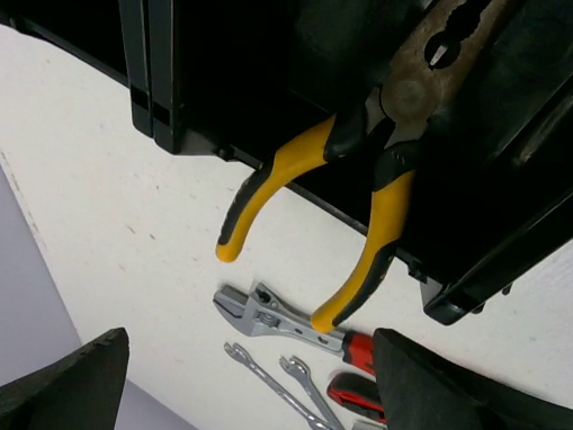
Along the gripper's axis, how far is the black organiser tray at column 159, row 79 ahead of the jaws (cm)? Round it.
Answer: 5
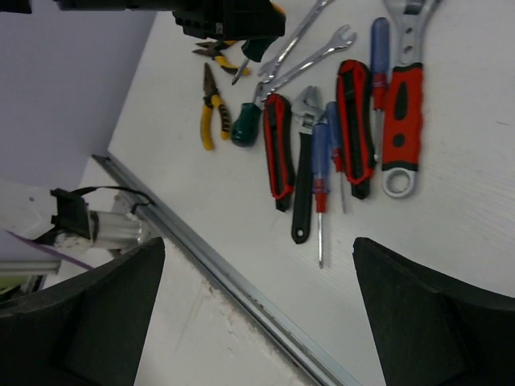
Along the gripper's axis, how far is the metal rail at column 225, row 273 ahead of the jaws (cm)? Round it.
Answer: 13
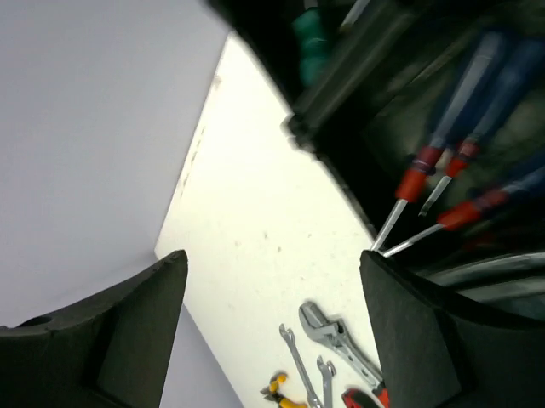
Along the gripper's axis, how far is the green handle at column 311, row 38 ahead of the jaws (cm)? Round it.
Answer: 17
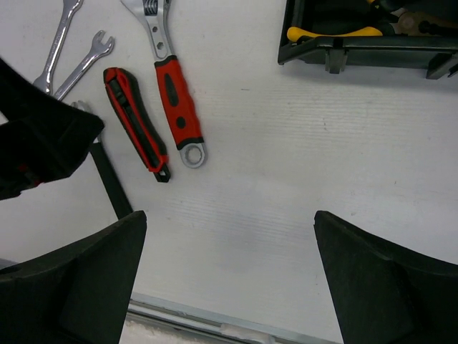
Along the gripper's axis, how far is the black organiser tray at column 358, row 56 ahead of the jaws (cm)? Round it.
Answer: 15
